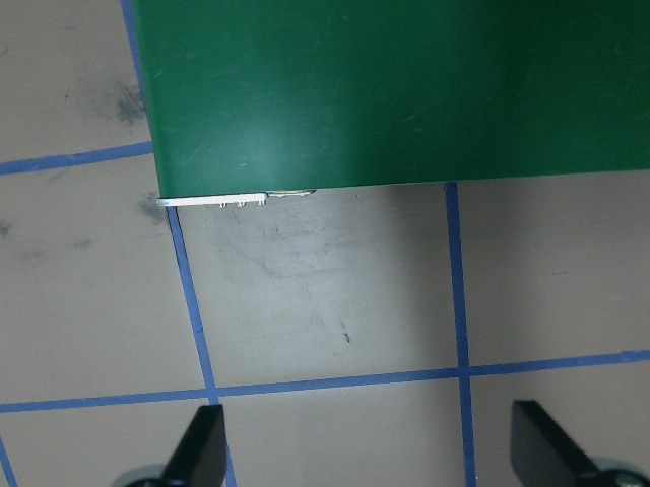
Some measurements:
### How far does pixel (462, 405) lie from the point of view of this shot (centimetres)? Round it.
44 centimetres

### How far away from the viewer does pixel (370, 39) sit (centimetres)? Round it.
31 centimetres

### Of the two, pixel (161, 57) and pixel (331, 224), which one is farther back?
Pixel (331, 224)

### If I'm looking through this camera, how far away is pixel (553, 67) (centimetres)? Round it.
31 centimetres

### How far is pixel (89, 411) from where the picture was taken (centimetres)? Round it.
47 centimetres

